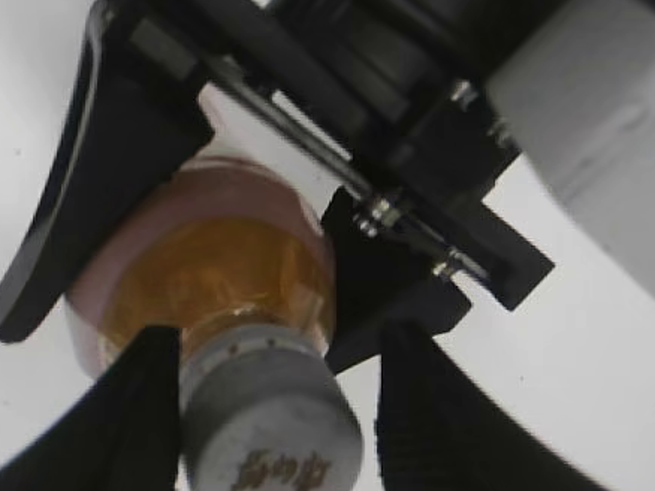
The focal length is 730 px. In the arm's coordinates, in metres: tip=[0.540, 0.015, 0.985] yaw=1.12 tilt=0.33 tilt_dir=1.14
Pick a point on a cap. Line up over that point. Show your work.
Cap: pixel (269, 451)
Going straight down, the gripper lands at: (285, 382)
Offset right in the picture ≈ -0.006 m
Offset up in the picture ≈ -0.004 m
Picture right, in the arm's axes = (cos(yaw), sin(yaw)) = (cos(1.12), sin(1.12)) = (0.436, 0.900)
Picture up, in the arm's axes = (-sin(yaw), cos(yaw)) = (-0.900, 0.436)
Move = offset right × picture right + offset up × picture up = -0.006 × (0.436, 0.900) + (-0.004) × (-0.900, 0.436) = (0.001, -0.007) m
Target = tip + move = (0.540, 0.015) + (0.001, -0.007) = (0.541, 0.008) m
Distance to move = √(0.001² + (-0.007)²) = 0.007 m
Lined up before the move (within 0.02 m)? 0.007 < 0.02, so yes
